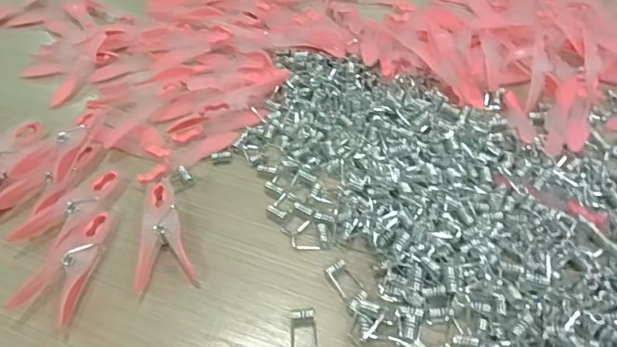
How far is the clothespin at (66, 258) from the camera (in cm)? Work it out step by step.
Opposite edges: (112, 215), (58, 327)
Actual size ≈ 7.3 cm
Size in the image = sqrt((112 - 58)^2 + (327 - 215)^2) = 124 px
Focal length ≈ 500 px
Depth = focal length * actual size / size in the image = 500 * 7.3 / 124 = 29.4 cm
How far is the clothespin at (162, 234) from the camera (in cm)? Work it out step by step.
Opposite edges: (167, 178), (196, 286)
Actual size ≈ 7.0 cm
Size in the image = sqrt((196 - 167)^2 + (286 - 178)^2) = 112 px
Depth = focal length * actual size / size in the image = 500 * 7.0 / 112 = 31.2 cm
